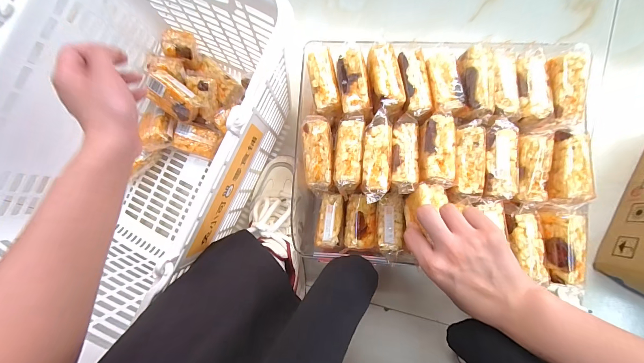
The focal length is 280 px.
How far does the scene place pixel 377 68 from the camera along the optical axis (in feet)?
1.11

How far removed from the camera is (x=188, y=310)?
0.22 metres

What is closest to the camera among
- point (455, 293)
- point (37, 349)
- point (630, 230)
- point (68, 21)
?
point (37, 349)

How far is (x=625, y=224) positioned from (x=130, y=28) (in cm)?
79.1

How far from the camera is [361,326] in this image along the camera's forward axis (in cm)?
47.7

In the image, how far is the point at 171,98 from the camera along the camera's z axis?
43.5 centimetres

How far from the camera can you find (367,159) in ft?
1.09

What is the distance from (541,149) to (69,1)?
1.934ft

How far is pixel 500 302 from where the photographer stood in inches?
9.46

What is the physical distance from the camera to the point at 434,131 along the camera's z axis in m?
0.32

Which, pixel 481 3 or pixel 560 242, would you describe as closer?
pixel 560 242

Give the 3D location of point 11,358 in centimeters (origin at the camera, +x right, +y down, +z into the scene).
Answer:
(-19.4, 11.1, 17.6)

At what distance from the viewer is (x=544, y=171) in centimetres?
32.0

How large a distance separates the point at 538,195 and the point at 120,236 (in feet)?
2.08

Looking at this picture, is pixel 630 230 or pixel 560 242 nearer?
pixel 560 242

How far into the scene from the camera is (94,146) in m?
0.24

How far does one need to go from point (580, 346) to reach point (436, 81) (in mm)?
283

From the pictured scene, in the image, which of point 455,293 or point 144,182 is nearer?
point 455,293

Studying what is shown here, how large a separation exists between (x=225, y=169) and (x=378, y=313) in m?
0.35

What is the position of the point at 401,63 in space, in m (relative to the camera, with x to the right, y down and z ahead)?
(0.098, -0.145, 0.346)

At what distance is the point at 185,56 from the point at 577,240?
23.08 inches

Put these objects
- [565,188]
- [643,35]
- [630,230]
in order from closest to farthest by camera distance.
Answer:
1. [565,188]
2. [630,230]
3. [643,35]

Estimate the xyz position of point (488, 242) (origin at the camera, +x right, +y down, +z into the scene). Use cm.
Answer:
(14.4, 5.3, 24.4)
